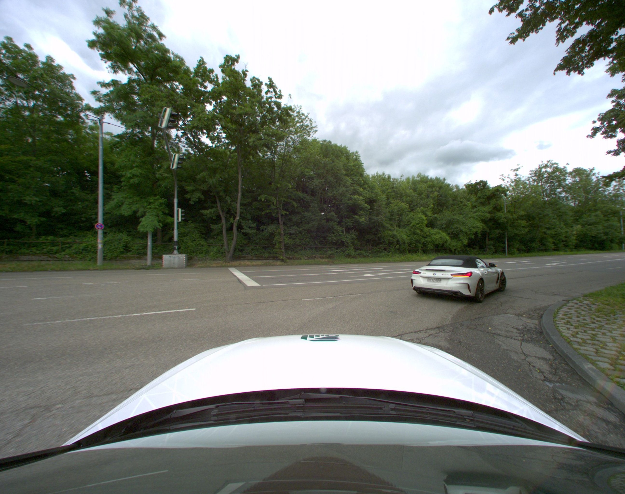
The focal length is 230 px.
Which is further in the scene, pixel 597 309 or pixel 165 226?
pixel 165 226

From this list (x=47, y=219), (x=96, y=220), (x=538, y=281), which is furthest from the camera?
(x=47, y=219)

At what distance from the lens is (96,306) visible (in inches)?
238

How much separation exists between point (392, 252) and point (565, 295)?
1955 cm

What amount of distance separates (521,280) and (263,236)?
1792 centimetres

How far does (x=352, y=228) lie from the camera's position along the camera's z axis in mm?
29164

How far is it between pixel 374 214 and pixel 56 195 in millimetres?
29777

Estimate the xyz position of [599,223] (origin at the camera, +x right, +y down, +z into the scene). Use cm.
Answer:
(5303, -400, 4392)

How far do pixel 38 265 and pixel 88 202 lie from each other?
642 cm

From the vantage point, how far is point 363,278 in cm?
1149

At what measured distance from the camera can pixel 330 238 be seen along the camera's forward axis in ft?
76.8

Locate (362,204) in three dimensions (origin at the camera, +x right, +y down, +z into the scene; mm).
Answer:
(4808, -4259, 24548)

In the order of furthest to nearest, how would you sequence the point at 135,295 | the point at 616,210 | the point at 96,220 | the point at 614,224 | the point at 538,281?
1. the point at 616,210
2. the point at 614,224
3. the point at 96,220
4. the point at 538,281
5. the point at 135,295

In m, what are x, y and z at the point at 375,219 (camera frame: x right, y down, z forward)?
(6.00, -2.65, 23.87)

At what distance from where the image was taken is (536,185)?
3310cm

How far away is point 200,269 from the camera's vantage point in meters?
16.9

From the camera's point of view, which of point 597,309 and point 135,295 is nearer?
point 597,309

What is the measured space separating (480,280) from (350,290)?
13.1ft

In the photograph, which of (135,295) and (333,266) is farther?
(333,266)

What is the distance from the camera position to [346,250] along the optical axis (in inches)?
961

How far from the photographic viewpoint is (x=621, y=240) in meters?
47.8

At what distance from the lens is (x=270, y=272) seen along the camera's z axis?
14493 mm

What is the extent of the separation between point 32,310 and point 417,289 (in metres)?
9.93
